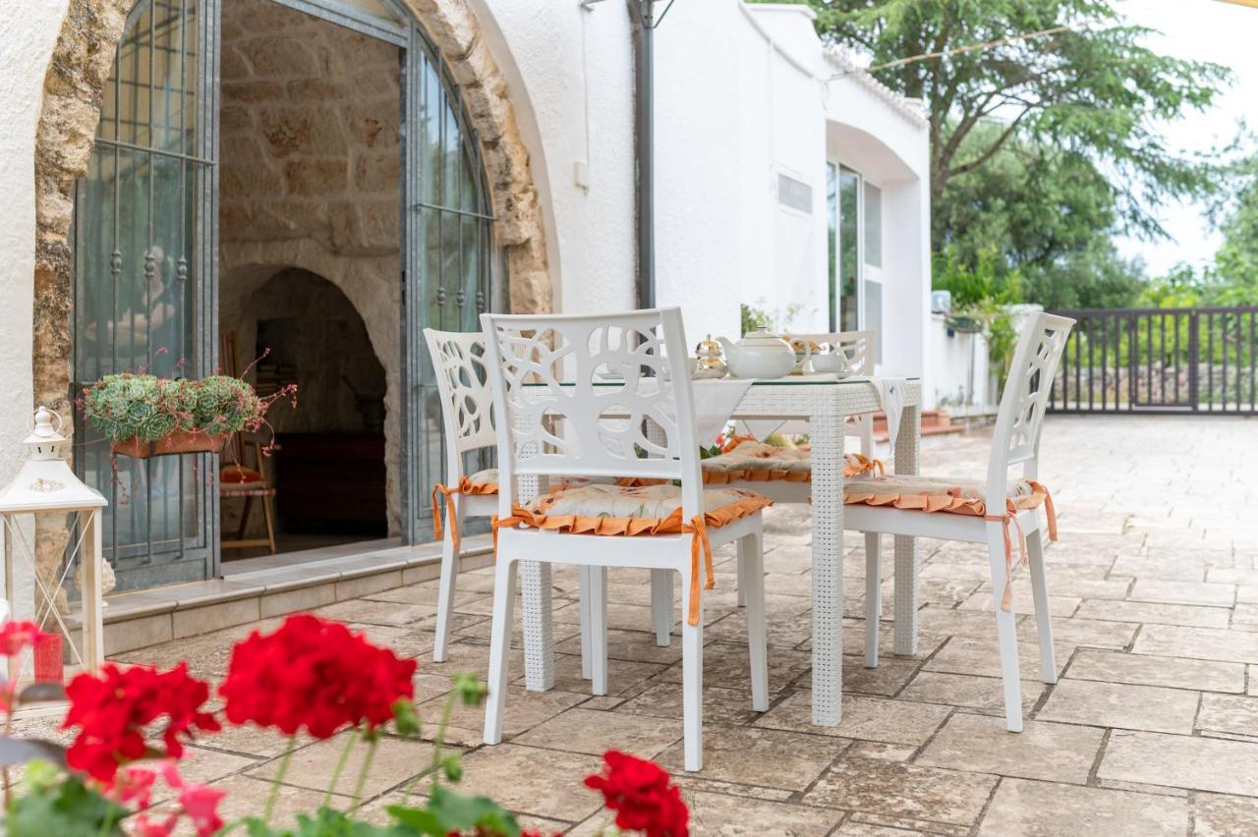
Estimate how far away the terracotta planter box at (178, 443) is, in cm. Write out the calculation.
Edges: (111, 449), (228, 439)
Actual size ≈ 32.1 cm
Apparent size = √((228 − 111)² + (449 − 439)²) = 117 px
Focal length ≈ 1170 px
Depth = focal length × actual size / apparent size = 1170 × 32.1 / 117 = 321.0 cm
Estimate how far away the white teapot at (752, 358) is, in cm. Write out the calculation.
Edges: (723, 354), (795, 354)
Actual size ≈ 18.0 cm
Apparent size = 795 − 723 = 72 px
Depth = focal length × actual size / apparent size = 1170 × 18.0 / 72 = 292.5 cm
